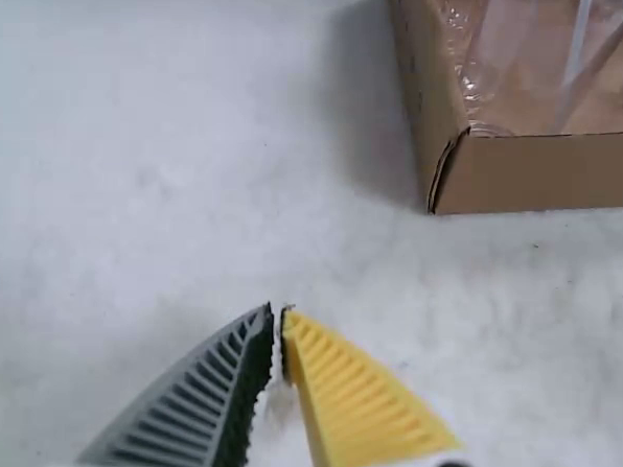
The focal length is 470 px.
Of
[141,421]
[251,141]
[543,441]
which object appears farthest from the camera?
[251,141]

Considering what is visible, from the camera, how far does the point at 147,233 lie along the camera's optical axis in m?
0.199

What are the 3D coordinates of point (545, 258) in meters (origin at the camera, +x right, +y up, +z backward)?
(0.094, -0.010, -0.192)

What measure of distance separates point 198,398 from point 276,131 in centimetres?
15.8

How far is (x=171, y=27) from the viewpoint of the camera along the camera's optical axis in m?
0.269

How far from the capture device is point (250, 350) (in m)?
0.112

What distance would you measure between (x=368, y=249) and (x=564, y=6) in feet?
0.607

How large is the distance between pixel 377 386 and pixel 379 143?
5.70 inches

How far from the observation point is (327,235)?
0.648 feet

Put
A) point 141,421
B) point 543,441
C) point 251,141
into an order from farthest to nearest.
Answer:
point 251,141 → point 543,441 → point 141,421

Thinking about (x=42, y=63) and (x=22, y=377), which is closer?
(x=22, y=377)

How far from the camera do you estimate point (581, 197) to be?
189 mm

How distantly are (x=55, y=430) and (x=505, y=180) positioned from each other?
18.1cm

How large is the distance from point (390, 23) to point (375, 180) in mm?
112

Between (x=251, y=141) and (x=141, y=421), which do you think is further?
(x=251, y=141)

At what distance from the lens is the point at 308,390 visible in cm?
10.2

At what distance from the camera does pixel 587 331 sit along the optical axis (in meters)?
0.176

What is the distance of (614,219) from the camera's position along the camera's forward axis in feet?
0.658

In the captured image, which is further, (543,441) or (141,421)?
(543,441)

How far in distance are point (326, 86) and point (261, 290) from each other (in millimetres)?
118

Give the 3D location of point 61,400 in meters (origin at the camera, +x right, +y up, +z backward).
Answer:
(-0.087, -0.058, -0.164)

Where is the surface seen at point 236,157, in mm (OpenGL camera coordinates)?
(-35, 36, -220)

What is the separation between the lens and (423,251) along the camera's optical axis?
0.194 metres
